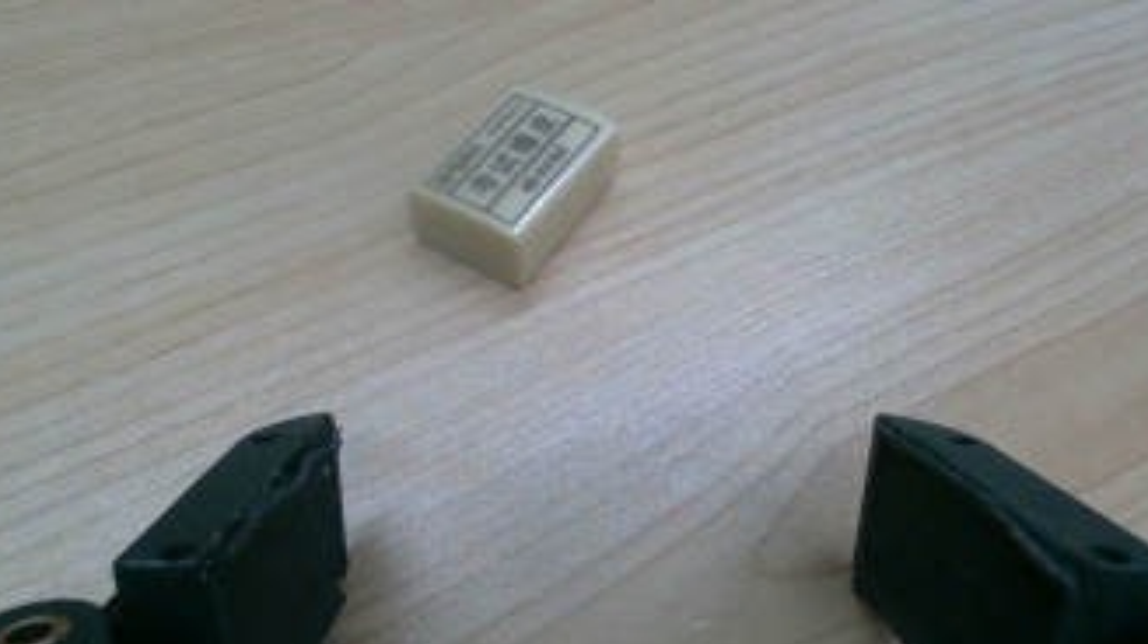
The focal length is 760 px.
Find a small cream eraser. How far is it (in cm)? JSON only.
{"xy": [498, 201], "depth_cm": 12.1}
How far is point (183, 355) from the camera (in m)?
0.122
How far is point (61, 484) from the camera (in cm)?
11.1
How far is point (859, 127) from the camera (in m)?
0.149
